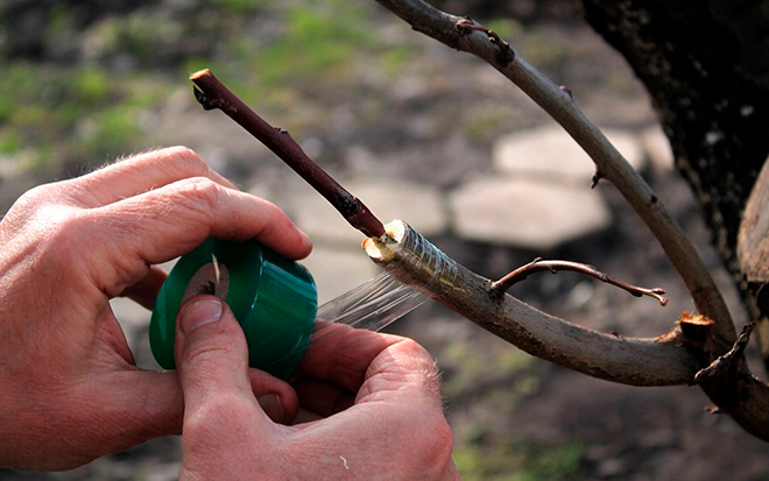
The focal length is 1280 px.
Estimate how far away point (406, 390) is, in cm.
49.8
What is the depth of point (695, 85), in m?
0.613
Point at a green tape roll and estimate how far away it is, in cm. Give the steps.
Position in the image: (248, 297)
Opposite edges: (162, 287), (315, 315)
Span in pixels = √((315 − 162)² + (315 − 287)²) = 156 px
Real span ≈ 6.6 cm
Depth = focal length × real span ÷ span in pixels = 1280 × 6.6 ÷ 156 = 54.2 cm
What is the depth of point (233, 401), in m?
0.467
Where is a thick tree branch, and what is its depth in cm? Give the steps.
Position in the image: (529, 319)
Opposite edges: (364, 245), (690, 382)
Span in pixels = √((690 − 364)² + (382 − 245)²) = 354 px
Real span ≈ 13.9 cm
Depth = focal length × real span ÷ span in pixels = 1280 × 13.9 ÷ 354 = 50.3 cm
